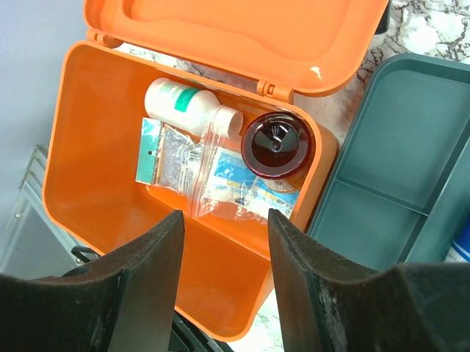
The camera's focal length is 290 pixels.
(1) How far are the pincers' tips from the tray at x=395, y=201?
Solution: 173 mm
(2) gripper to the bottle at x=188, y=108: go left or go right?
Solution: Left
(3) how far do the fingers have to go forward to get to the bottle at x=188, y=108
Solution: 148 mm
(4) Gripper pointing at the small cap at x=228, y=119 with under 20 mm of offset from its axis? (yes/no)
Solution: No
